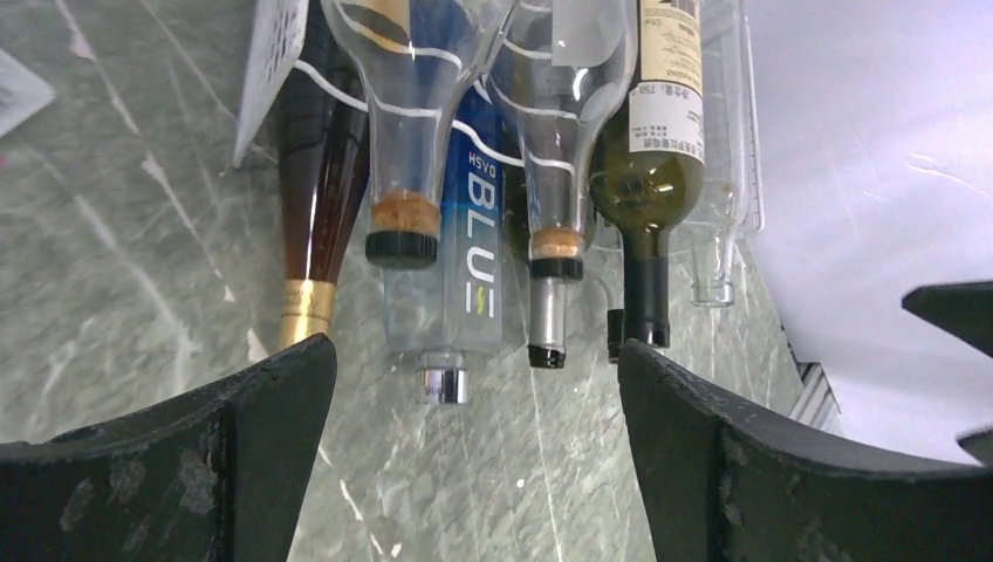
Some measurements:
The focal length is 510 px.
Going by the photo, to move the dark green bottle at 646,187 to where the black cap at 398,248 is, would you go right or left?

left

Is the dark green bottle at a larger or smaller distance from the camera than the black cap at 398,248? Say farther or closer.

farther

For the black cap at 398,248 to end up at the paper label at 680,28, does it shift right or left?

right

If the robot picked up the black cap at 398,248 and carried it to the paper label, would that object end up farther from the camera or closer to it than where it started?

farther

